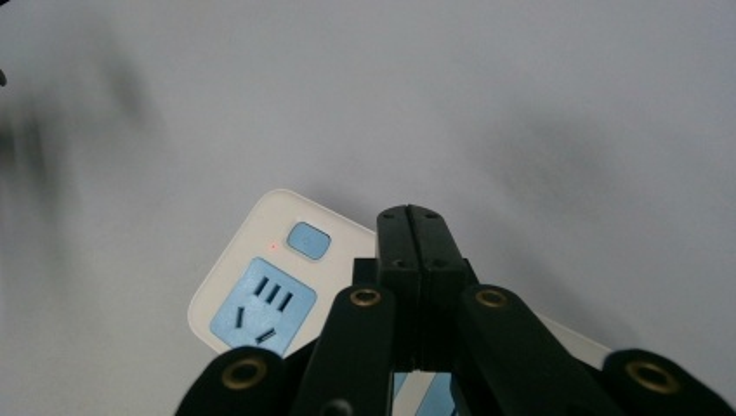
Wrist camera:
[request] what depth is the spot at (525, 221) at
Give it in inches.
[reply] Approximately 6.4 inches.
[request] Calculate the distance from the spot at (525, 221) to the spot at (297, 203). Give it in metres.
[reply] Approximately 0.098 metres.
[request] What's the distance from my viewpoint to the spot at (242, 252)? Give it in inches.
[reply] Approximately 6.2 inches.
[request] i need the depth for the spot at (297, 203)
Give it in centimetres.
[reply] Approximately 16.0 centimetres.
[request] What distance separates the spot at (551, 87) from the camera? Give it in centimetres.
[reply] Approximately 18.3 centimetres.
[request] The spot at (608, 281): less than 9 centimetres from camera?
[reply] No.
